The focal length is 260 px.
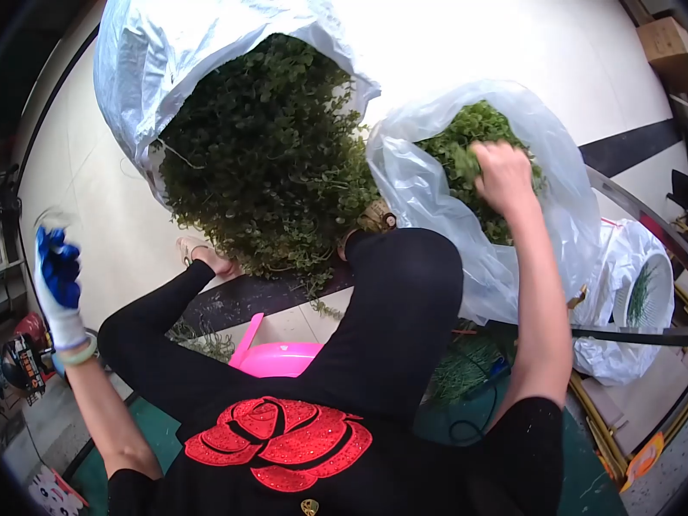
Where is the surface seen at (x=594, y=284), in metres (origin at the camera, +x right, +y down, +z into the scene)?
(0.605, 0.070, 0.419)

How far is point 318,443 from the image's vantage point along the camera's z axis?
0.198 metres

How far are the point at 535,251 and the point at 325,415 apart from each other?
0.314m

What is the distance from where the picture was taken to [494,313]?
43.3cm

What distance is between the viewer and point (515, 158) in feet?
0.950

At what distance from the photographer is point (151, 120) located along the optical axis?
0.216 metres

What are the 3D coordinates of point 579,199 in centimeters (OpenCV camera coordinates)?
(43.6, -10.7, 33.3)

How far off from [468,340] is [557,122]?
0.635m

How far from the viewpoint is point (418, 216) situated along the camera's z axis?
0.370 metres

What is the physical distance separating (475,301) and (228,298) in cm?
70.2

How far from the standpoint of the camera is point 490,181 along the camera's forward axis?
1.008 ft

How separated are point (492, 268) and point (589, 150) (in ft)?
2.428

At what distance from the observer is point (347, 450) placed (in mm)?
187

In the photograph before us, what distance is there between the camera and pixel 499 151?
307 millimetres

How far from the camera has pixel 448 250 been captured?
285 millimetres

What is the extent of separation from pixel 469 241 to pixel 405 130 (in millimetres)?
208

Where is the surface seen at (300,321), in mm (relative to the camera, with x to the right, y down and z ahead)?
(-131, 191, 776)

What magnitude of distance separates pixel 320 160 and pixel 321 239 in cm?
19.9
